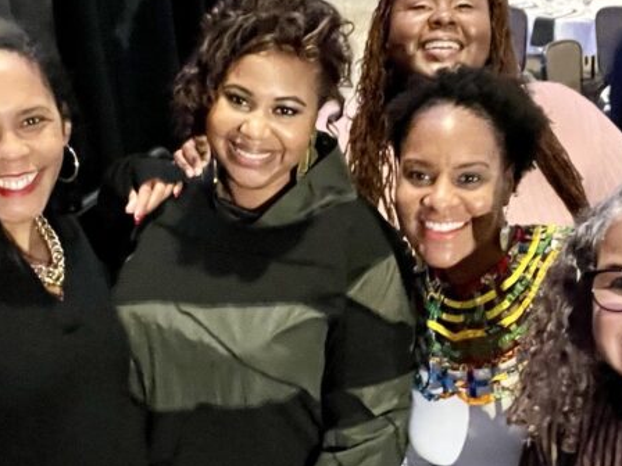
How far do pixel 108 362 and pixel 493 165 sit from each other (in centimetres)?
68

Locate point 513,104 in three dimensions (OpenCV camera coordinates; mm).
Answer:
(323, -203, 1743)

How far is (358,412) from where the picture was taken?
1.69 meters

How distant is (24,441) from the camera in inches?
61.6

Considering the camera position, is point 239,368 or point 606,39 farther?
point 606,39

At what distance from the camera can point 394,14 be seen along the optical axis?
2397 millimetres

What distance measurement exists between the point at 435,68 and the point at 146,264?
0.90m

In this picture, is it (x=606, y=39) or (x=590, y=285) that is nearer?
(x=590, y=285)

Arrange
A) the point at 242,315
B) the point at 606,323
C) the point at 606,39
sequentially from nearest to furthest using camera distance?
1. the point at 606,323
2. the point at 242,315
3. the point at 606,39

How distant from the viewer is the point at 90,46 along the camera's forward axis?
2646mm

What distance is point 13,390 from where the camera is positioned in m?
1.54

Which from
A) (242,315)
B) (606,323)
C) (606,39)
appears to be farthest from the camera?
(606,39)

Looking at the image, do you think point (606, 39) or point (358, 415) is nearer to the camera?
point (358, 415)

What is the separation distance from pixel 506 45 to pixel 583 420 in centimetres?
115

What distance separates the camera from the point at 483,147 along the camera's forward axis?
1.68 meters

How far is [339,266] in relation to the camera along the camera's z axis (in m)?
1.69

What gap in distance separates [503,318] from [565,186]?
0.63 metres

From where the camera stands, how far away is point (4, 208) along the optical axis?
158cm

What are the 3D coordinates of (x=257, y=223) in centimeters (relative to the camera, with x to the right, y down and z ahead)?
(-9, -1, 170)

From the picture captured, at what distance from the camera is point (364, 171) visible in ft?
7.31

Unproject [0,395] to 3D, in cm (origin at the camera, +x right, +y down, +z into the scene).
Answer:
(-46, 24, 154)

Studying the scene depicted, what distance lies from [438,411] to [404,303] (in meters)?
0.18

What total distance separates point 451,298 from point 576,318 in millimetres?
262
